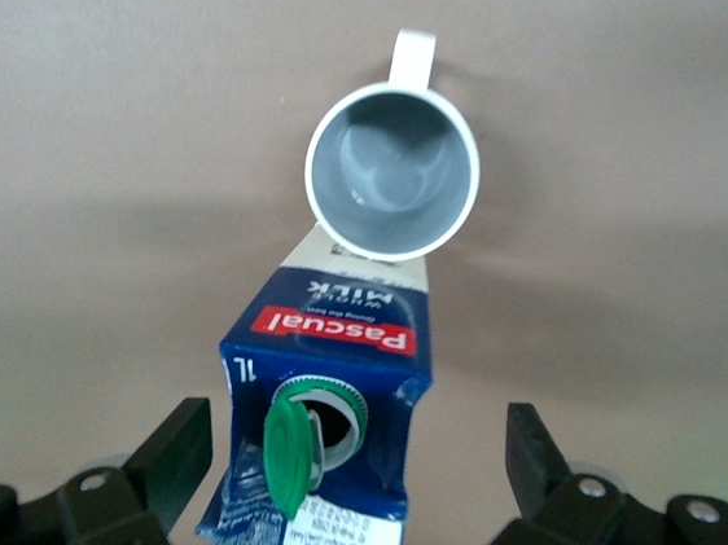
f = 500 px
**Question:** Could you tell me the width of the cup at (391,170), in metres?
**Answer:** 0.078 m.

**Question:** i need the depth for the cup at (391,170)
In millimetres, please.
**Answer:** 328 mm.

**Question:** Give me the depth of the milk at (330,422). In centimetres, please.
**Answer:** 15.4 cm.

